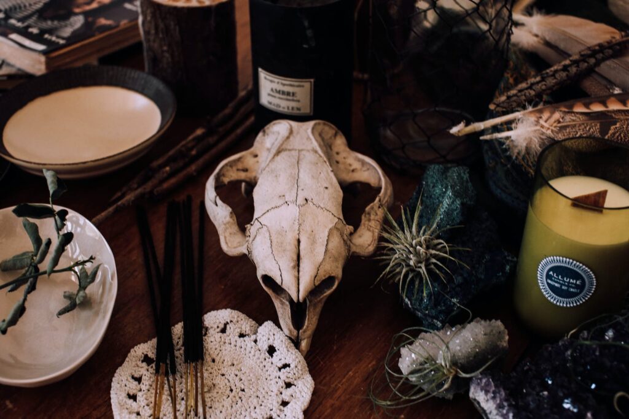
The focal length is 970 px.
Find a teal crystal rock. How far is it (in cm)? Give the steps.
Location: (461, 235)
Opposite edges: (445, 324), (456, 165)
Apparent span = √((456 - 445)² + (324 - 165)²) = 159 px
Real span ≈ 11.0 cm
Depth = focal length · real span / apparent span = 970 · 11.0 / 159 = 67.1 cm
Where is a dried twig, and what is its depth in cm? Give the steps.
Location: (187, 159)
Opposite edges: (94, 224), (252, 115)
Apparent span = √((252 - 94)² + (224 - 115)²) = 192 px
Real span ≈ 16.4 cm
Depth = focal length · real span / apparent span = 970 · 16.4 / 192 = 82.9 cm
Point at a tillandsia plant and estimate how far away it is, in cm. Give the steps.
Location: (437, 362)
Opposite edges: (369, 391), (506, 331)
Apparent span = √((506 - 369)² + (391 - 331)²) = 150 px
Real span ≈ 9.8 cm
Depth = focal length · real span / apparent span = 970 · 9.8 / 150 = 63.4 cm
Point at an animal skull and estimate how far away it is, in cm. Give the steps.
Location: (297, 216)
Opposite edges: (297, 124), (301, 351)
Apparent span = √((301 - 297)² + (351 - 124)²) = 227 px
Real span ≈ 15.9 cm
Depth = focal length · real span / apparent span = 970 · 15.9 / 227 = 67.9 cm
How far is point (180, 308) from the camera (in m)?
0.71
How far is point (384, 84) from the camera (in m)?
0.87
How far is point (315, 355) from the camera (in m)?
0.68
